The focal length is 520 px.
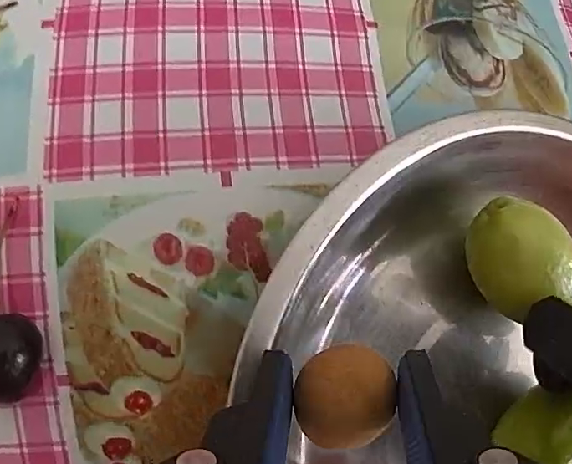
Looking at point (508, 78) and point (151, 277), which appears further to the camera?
point (508, 78)

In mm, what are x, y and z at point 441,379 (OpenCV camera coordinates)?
(55, 53, 173)

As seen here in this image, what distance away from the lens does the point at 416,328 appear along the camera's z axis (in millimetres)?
175

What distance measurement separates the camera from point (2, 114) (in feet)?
0.512

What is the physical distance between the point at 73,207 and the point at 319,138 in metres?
0.089

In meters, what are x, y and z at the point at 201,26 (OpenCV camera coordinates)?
(-0.033, -0.076, 0.180)

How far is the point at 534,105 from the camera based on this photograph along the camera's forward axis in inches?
8.44

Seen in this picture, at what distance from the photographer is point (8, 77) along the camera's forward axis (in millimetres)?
159

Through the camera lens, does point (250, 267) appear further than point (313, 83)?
No

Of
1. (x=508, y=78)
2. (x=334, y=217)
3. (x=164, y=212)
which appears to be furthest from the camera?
(x=508, y=78)

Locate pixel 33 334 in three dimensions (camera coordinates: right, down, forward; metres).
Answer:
(-0.073, 0.029, 0.134)

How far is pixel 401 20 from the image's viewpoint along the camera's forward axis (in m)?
0.203

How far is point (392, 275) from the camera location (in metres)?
0.175

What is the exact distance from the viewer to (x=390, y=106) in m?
0.193

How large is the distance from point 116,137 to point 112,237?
0.111 feet

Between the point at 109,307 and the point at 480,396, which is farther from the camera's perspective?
the point at 480,396

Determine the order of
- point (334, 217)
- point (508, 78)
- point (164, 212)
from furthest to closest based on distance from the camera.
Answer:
1. point (508, 78)
2. point (164, 212)
3. point (334, 217)

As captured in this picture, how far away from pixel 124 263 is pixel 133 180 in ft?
0.090

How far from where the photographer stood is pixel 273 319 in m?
0.131

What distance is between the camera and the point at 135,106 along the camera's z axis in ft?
0.553

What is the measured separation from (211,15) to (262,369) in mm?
134

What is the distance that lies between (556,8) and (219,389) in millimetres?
252
